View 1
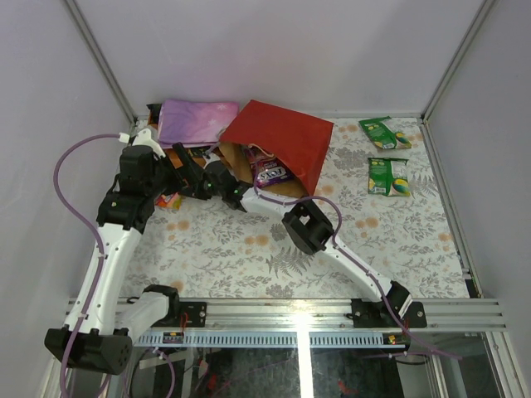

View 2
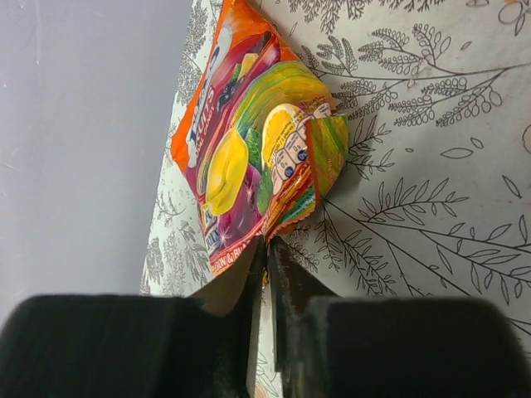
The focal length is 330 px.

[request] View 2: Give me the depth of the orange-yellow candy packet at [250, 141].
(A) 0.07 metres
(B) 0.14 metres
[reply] (B) 0.14 metres
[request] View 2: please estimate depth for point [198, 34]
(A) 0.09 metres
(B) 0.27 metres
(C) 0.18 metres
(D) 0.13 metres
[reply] (B) 0.27 metres
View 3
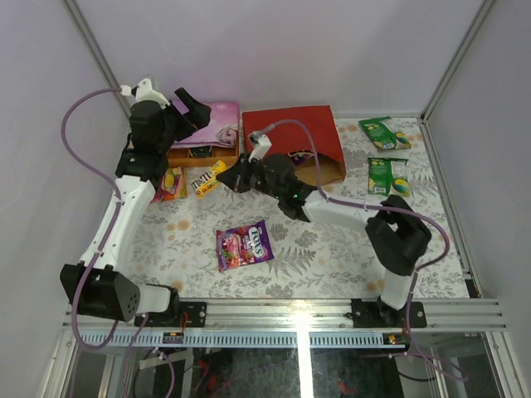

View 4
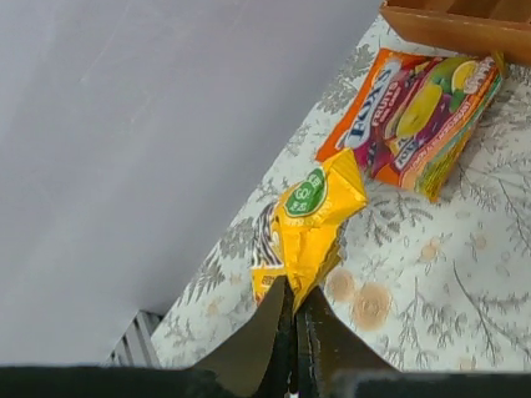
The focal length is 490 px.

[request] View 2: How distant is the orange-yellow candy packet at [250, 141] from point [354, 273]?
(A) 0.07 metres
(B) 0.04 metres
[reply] (A) 0.07 metres
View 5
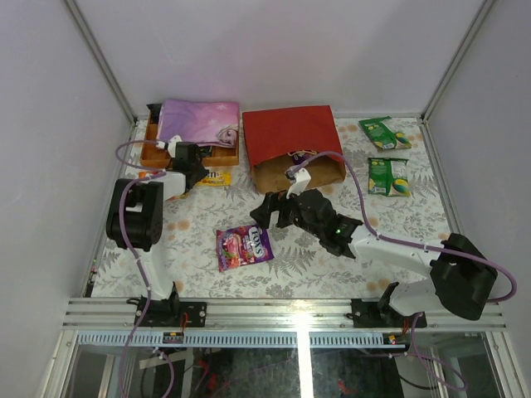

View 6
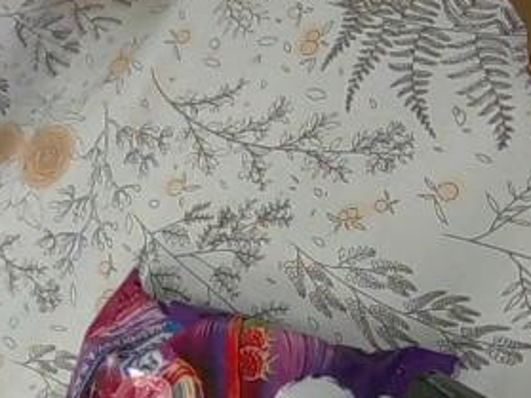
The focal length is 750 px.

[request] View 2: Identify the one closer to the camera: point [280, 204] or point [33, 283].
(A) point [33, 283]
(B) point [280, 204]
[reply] (B) point [280, 204]
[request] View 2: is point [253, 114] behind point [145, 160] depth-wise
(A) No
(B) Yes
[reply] (A) No
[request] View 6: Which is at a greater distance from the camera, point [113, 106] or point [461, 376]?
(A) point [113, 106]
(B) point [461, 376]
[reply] (A) point [113, 106]
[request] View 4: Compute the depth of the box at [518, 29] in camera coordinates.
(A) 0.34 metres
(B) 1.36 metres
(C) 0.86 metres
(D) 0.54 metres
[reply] (A) 0.34 metres
